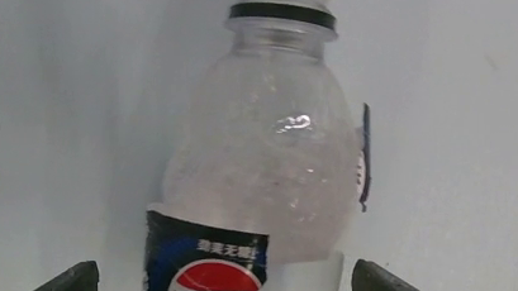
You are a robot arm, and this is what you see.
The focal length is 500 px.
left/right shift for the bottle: right: 0.006m
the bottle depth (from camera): 0.123m
